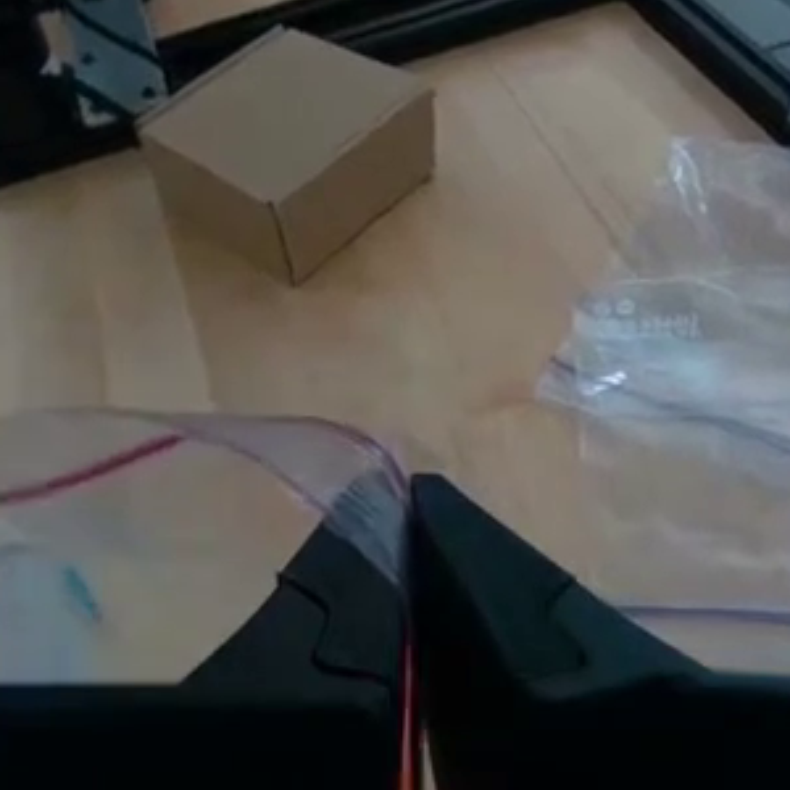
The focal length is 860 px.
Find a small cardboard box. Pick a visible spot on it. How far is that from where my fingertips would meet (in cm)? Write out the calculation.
Where the fingertips would meet: pixel (393, 509), depth ≈ 10.9 cm
Small cardboard box: pixel (290, 143), depth ≈ 39.6 cm
Ahead = object depth - fingertip depth = 39.6 - 10.9 = 28.7 cm
Right of the fingertips ≈ -2.0 cm
Down from the fingertips ≈ -12.0 cm
Total distance = √(ahead² + right² + down²) = √(28.7² + (-2.0)² + (-12.0)²) = 31.2 cm
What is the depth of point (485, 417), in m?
0.348
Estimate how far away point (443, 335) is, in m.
0.379
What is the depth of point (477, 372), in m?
0.363
